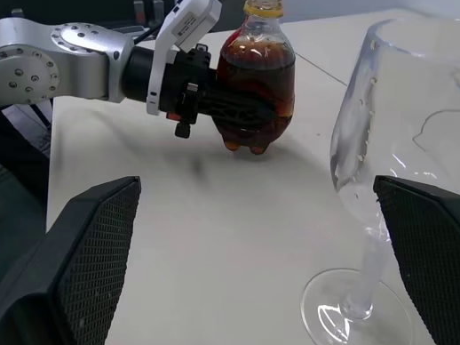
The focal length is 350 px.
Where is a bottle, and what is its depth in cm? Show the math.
Pixel: (257, 62)
Edges: (218, 67), (294, 71)
Size in the image = sqrt((294 - 218)^2 + (71 - 67)^2) = 76 px
Physical size ≈ 6.7 cm
Depth = focal length * physical size / size in the image = 350 * 6.7 / 76 = 30.9 cm
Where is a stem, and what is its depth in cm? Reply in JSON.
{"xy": [357, 304], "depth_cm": 22.0}
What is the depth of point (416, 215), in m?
0.083
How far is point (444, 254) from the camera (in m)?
0.072
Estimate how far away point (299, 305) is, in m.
0.220
